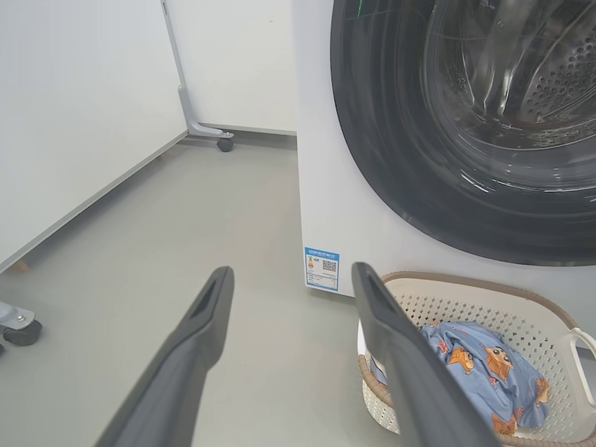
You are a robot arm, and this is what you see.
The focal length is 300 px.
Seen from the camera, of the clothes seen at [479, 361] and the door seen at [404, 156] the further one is the clothes.
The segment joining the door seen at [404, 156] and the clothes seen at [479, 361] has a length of 31.2 centimeters.
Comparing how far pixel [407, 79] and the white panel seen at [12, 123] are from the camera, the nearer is pixel [407, 79].
